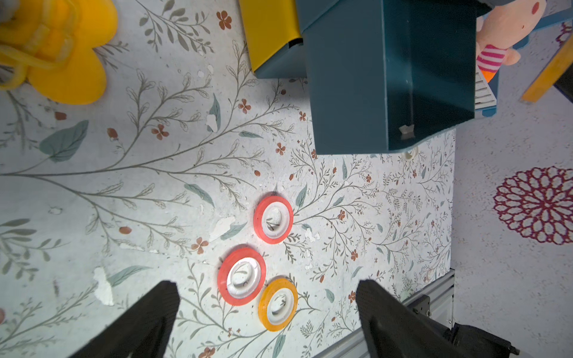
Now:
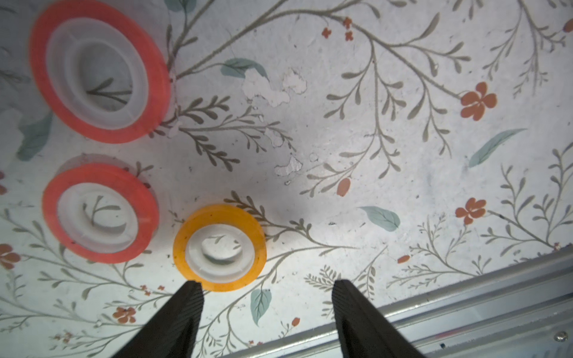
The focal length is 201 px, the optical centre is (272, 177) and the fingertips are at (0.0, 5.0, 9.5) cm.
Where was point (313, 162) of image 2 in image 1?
[316, 265]
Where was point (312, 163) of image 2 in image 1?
[315, 266]
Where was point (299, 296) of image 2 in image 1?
[296, 341]
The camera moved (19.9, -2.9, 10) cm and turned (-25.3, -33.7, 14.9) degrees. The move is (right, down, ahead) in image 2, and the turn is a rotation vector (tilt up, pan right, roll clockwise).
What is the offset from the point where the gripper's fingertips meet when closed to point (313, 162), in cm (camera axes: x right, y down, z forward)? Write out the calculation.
In image 1: (316, 265)
Lens distortion: small
Without the rotation = (316, 265) rotated by (25.3, 33.7, -14.9) degrees = (487, 147)
Parallax in x = 487 - 313 = 174 px
Pixels from centre = 487 - 272 = 215 px
Depth = (focal length * move right - pixels from centre * move ahead) / parallax = (201 * 19.9 - 215 * 10) / 174 = (3999.9 - 2150) / 174 = 1849.9 / 174 = 10.6 cm
Right of the camera = (x - centre x) * depth / focal length = (313 - 272) * 10.6 / 201 = 2.2 cm
Down from the camera = (y - centre y) * depth / focal length = (162 - 177) * 10.6 / 201 = -0.8 cm
From the fingertips = (right, down, depth) - fingertips = (2.2, -0.8, 10.6) - (0.0, 5.0, 9.5) = (2.2, -5.8, 1.1) cm
Between the fingers? no
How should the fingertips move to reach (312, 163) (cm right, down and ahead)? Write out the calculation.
In image 1: (315, 266)
Lens distortion: small
Without the rotation = (315, 266) rotated by (25.3, 33.7, -14.9) degrees = (485, 149)
Parallax in x = 485 - 312 = 173 px
Pixels from centre = 485 - 272 = 213 px
Depth = (focal length * move right - pixels from centre * move ahead) / parallax = (201 * 19.9 - 213 * 10) / 173 = (3999.9 - 2130) / 173 = 1869.9 / 173 = 10.8 cm
Right of the camera = (x - centre x) * depth / focal length = (312 - 272) * 10.8 / 201 = 2.1 cm
Down from the camera = (y - centre y) * depth / focal length = (163 - 177) * 10.8 / 201 = -0.8 cm
From the fingertips = (right, down, depth) - fingertips = (2.1, -0.8, 10.8) - (0.0, 5.0, 9.5) = (2.1, -5.8, 1.3) cm
Between the fingers? no
